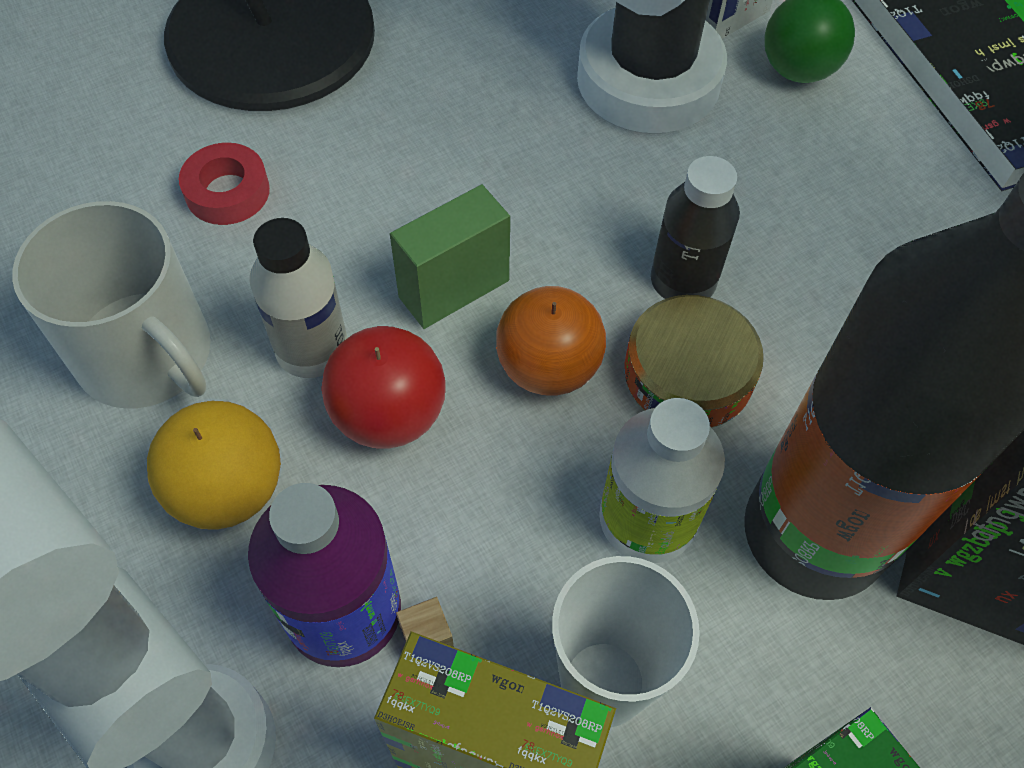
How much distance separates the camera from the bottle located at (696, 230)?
63.8cm
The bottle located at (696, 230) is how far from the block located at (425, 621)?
28.7cm
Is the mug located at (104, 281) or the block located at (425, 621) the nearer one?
the block
